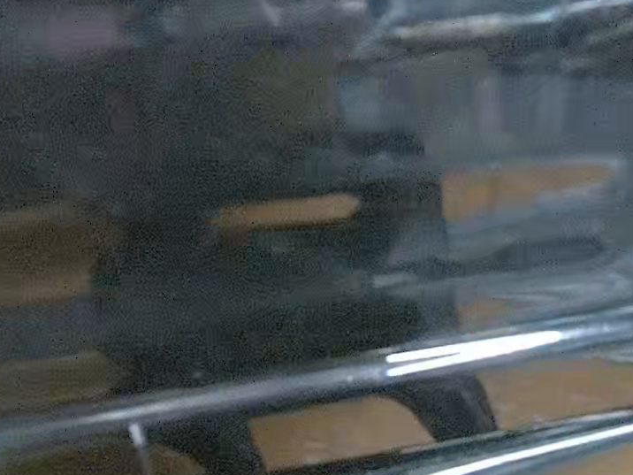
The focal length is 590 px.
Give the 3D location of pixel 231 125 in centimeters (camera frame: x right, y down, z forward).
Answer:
(-0.8, -1.0, 6.4)

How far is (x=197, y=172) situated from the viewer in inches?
2.55

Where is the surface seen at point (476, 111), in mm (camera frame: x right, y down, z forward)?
(18, -12, 65)

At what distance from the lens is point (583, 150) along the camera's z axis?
0.220 ft

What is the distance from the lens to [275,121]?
0.064 metres

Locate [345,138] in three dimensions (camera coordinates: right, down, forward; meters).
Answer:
(0.004, -0.009, 0.065)

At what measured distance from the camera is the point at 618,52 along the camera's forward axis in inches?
2.53

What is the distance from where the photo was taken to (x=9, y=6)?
59mm

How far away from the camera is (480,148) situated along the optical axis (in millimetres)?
67

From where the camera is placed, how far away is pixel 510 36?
0.063 meters

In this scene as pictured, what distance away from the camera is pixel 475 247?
0.069 metres

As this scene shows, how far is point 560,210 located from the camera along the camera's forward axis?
0.225 feet

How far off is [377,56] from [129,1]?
0.023 m
